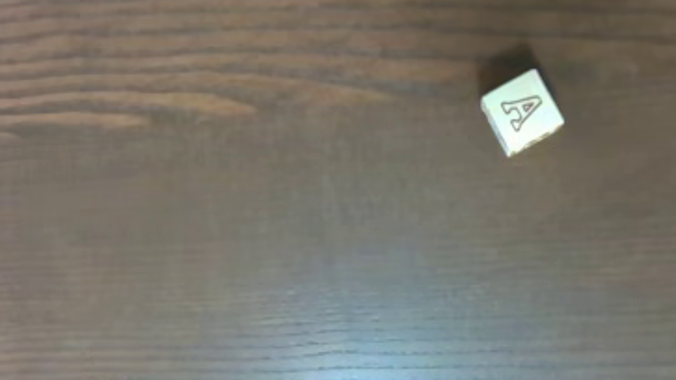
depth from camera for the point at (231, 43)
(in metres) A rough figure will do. In camera coordinates, the point at (231, 43) has a depth of 0.35 metres.
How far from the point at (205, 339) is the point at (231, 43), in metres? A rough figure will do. The distance from the point at (231, 43) to the point at (205, 339) is 0.16 metres.
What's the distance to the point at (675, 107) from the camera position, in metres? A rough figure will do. Relative to the camera, the point at (675, 107) sits at a depth of 0.29 metres.
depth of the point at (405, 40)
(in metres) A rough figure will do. From the lens, the point at (405, 40) is about 0.33 metres away.
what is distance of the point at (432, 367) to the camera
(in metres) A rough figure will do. The camera is separated from the point at (432, 367) by 0.31 metres.
